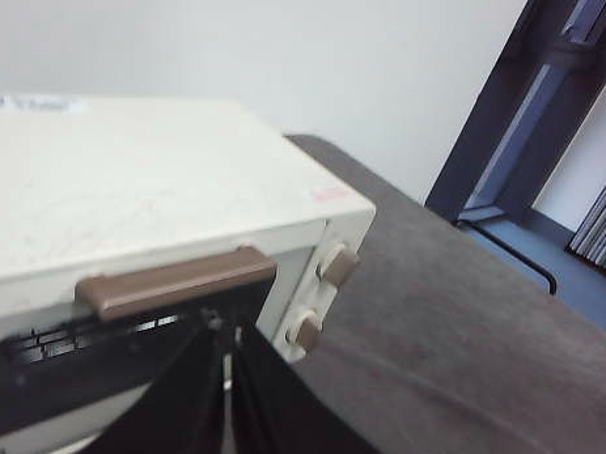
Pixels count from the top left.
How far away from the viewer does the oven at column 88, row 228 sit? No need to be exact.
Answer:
35 centimeters
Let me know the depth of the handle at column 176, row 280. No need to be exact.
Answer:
35 centimeters
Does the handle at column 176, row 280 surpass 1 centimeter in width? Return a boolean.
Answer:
true
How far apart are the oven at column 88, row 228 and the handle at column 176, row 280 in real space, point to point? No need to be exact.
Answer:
6 centimeters
